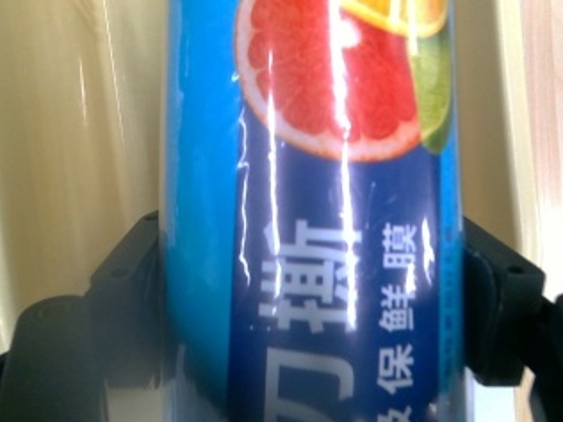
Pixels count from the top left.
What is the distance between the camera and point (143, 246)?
8.0 cm.
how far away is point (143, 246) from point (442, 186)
6.0 cm.
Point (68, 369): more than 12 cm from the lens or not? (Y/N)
N.
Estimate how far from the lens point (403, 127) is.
6.8 cm.
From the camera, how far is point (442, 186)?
7.2 cm.
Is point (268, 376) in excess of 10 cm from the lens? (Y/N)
N.
